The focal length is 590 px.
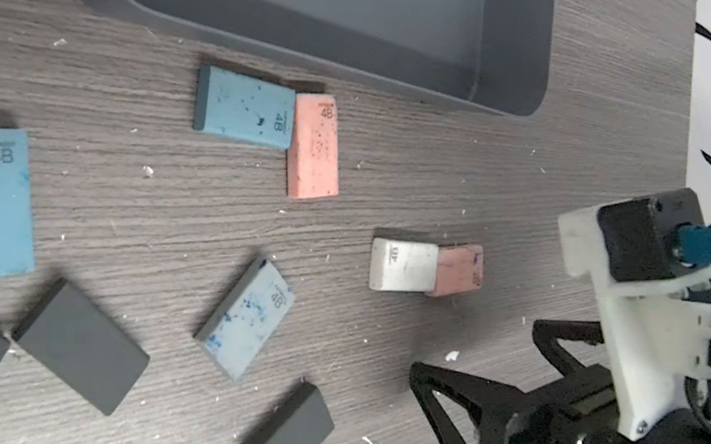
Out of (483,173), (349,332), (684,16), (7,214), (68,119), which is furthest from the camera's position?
(684,16)

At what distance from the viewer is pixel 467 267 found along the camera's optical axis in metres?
0.362

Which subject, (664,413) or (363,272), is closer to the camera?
(664,413)

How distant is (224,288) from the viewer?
0.805 ft

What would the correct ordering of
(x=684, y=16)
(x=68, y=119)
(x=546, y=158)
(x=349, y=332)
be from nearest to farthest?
(x=68, y=119), (x=349, y=332), (x=546, y=158), (x=684, y=16)

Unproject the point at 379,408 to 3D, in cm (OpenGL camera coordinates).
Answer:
(1.0, -9.4, -32.5)

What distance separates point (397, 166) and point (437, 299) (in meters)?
0.082

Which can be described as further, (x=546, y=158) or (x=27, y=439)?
(x=546, y=158)

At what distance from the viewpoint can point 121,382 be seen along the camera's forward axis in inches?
8.02

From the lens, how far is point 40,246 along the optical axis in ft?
0.614

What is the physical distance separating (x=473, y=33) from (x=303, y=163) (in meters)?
0.158

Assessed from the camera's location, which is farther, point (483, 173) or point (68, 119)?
point (483, 173)

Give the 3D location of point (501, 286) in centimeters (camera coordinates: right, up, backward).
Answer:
(9.2, -4.0, -41.0)

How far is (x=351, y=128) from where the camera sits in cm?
29.6

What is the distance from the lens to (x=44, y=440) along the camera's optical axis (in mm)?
192

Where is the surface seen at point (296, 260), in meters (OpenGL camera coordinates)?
(-0.029, -0.017, -0.275)

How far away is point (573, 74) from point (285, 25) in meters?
0.283

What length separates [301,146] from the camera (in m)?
0.260

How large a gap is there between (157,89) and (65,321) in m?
0.088

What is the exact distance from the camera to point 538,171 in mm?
439

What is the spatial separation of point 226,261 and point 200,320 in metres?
0.026

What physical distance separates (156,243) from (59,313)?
0.046 m

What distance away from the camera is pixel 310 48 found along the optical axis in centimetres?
26.8
